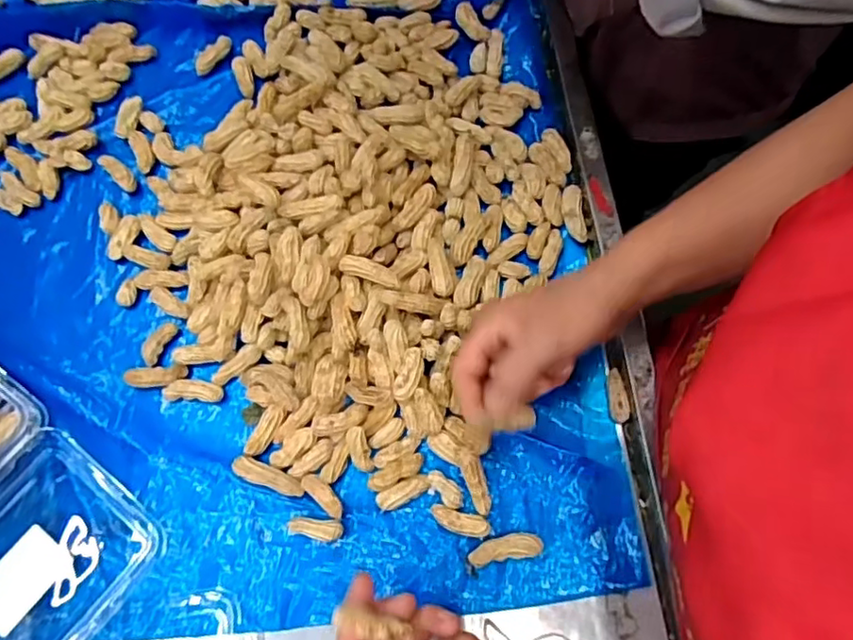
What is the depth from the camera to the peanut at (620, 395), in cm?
44.6
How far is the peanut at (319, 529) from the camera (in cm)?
41.8
